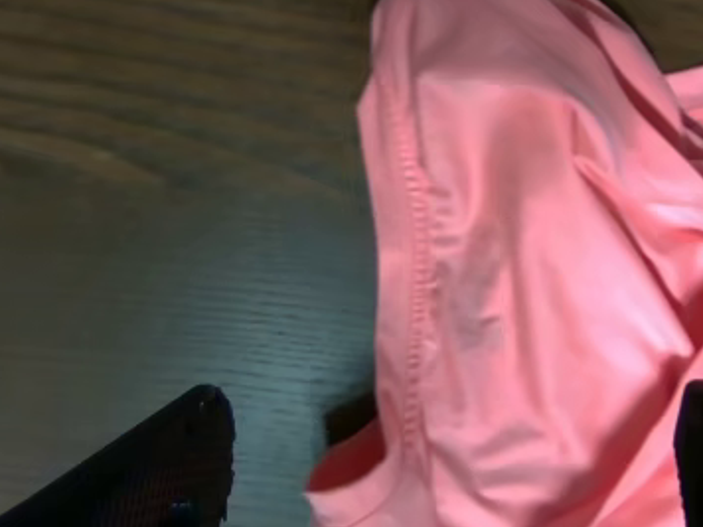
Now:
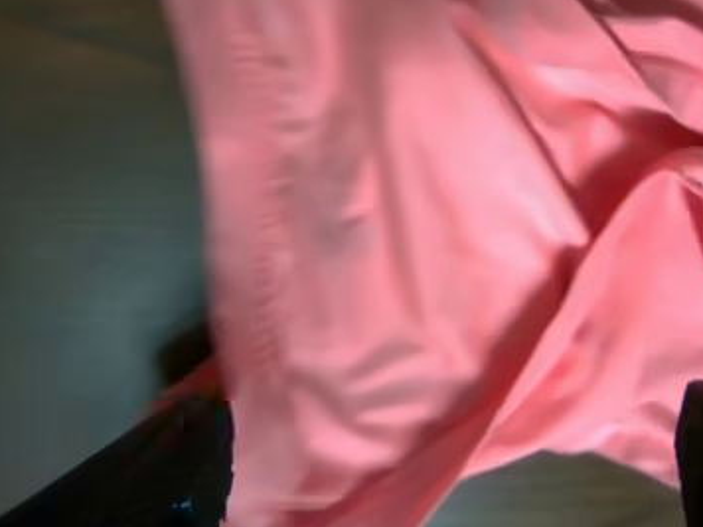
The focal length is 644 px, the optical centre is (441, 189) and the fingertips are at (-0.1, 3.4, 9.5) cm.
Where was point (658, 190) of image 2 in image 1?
out of view
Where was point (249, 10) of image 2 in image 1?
[420, 155]
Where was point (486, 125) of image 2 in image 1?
[603, 248]
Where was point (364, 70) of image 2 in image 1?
[505, 200]
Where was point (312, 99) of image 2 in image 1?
[463, 221]
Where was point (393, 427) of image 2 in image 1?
[514, 504]
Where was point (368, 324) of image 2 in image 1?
[496, 409]
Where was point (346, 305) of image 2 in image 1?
[479, 391]
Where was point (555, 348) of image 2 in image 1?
[660, 449]
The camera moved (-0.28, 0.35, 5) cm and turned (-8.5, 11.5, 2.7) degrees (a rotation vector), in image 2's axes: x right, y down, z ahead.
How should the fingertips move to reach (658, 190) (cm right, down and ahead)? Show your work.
Match in image 1: out of view, so can't triangulate
Estimated depth ≈ 21.7 cm
Right of the camera = (x - centre x) * depth / focal length = (658 - 441) * 21.7 / 644 = 7.3 cm
Down from the camera = (y - centre y) * depth / focal length = (190 - 189) * 21.7 / 644 = 0.0 cm
Offset = (right, down, depth) - fingertips = (7.3, 0.0, 21.7) - (-0.1, 3.4, 9.5) = (7.4, -3.4, 12.2) cm
Would the fingertips close on that exact spot? no
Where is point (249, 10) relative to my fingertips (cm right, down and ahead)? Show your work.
Match in image 1: (420, 155)
Lens distortion: small
With the camera's turn undone = (420, 155) rotated by (8.5, -11.5, -2.7) degrees = (282, 59)
Disparity in y = 59 - 10 = 49 px
Pixels from centre = 59 - 189 = -130 px
Depth = (focal length * move down - pixels from centre * move ahead) / disparity = (644 * 0.35 - (-130) * 5) / 49 = (225.4 - (-650)) / 49 = 875.4 / 49 = 17.9 cm
Right of the camera = (x - centre x) * depth / focal length = (249 - 441) * 17.9 / 644 = -5.3 cm
Down from the camera = (y - centre y) * depth / focal length = (10 - 189) * 17.9 / 644 = -5.0 cm
Offset = (right, down, depth) - fingertips = (-5.3, -5.0, 17.9) - (-0.1, 3.4, 9.5) = (-5.2, -8.4, 8.4) cm
Would the fingertips close on that exact spot? no
